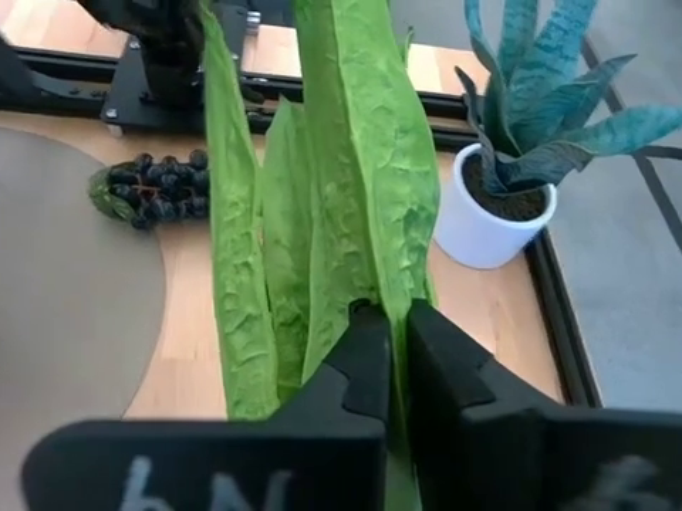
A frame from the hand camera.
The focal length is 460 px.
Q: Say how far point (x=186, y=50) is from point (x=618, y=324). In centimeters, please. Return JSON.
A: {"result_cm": 141}
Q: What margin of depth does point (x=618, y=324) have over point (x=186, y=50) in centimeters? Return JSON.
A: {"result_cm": 95}
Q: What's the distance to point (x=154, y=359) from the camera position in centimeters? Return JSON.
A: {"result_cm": 35}
